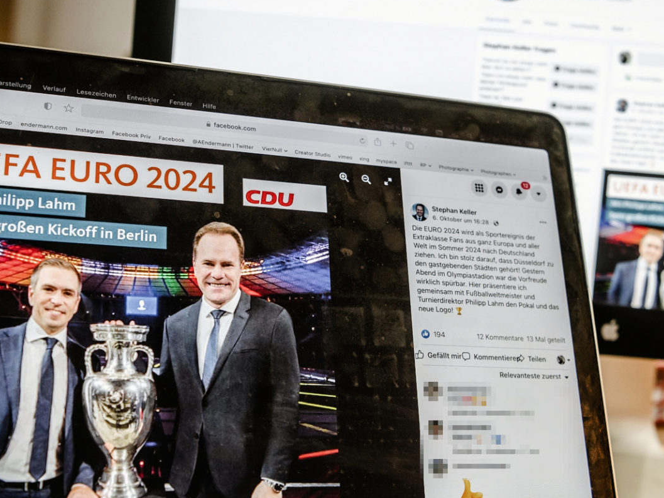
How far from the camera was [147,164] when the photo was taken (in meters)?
0.37

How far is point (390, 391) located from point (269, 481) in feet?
0.29

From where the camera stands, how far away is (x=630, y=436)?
725 millimetres

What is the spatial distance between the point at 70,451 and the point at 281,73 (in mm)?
377

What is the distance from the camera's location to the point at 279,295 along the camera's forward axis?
0.37 metres

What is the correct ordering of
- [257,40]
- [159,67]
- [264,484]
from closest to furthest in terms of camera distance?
[264,484], [159,67], [257,40]

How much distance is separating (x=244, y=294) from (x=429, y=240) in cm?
13

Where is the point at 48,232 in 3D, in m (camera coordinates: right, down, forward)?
(-0.15, -0.01, 0.34)

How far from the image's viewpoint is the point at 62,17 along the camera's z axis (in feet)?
3.31

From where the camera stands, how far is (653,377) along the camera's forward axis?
2.42ft

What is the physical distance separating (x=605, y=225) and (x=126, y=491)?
459mm

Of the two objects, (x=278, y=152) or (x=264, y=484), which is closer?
(x=264, y=484)

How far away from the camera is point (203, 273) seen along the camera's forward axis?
14.1 inches

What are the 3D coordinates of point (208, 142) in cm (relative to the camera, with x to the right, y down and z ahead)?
(-7, -6, 39)

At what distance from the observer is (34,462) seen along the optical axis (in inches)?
11.9

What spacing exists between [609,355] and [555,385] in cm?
21

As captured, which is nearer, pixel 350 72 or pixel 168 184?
pixel 168 184

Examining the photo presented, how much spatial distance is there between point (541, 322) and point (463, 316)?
0.06 m

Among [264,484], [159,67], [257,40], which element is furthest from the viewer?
[257,40]

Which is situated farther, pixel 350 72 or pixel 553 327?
pixel 350 72

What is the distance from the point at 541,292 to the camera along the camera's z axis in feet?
1.41

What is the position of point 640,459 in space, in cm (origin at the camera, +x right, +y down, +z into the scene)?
(33, 22, 70)

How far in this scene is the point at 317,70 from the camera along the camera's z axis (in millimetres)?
580
